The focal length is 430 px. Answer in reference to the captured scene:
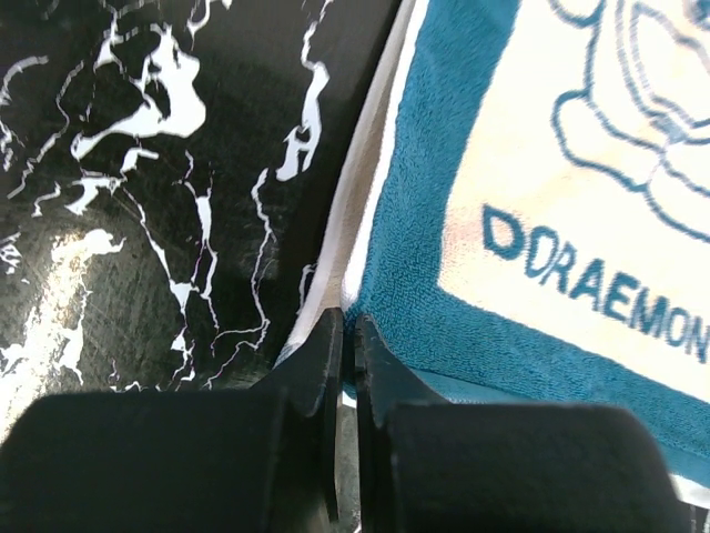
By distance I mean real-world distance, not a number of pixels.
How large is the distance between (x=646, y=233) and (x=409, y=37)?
167mm

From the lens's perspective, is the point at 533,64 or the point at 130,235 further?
the point at 533,64

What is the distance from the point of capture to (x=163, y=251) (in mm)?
165

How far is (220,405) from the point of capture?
34 mm

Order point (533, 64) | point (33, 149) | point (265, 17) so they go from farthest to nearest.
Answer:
point (533, 64), point (265, 17), point (33, 149)

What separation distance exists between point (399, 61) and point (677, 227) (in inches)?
7.44

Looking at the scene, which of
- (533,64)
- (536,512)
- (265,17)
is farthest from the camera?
(533,64)

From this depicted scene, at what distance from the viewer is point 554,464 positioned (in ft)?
0.10

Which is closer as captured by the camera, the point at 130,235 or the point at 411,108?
the point at 130,235

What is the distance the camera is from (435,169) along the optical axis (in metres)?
0.19

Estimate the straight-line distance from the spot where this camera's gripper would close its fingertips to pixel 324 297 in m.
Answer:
0.03

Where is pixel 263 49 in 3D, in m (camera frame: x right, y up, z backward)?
(-0.038, 0.090, -0.174)

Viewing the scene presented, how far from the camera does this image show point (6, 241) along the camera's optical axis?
0.14 meters

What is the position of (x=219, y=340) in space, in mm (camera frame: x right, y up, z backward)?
(-56, -28, -174)

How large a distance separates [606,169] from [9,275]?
0.890 feet

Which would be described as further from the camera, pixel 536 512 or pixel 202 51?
pixel 202 51

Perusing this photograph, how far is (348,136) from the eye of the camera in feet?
0.63

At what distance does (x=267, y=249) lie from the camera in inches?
7.09

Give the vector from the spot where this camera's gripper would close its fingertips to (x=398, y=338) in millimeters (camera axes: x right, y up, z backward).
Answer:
(19, -8, -24)

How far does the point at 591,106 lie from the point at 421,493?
25.2cm

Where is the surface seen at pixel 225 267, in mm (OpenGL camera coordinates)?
(-53, 1, -174)

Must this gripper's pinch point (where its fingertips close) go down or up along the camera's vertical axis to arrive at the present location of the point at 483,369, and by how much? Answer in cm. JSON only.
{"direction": "down", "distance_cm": 2.4}

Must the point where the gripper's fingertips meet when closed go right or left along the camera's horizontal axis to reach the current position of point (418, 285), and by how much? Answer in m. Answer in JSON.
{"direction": "right", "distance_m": 0.028}

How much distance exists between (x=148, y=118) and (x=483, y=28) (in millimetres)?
154

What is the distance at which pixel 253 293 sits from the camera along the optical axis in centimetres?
17.9

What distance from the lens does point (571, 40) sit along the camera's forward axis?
22.2cm

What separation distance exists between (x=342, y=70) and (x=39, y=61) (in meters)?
0.11
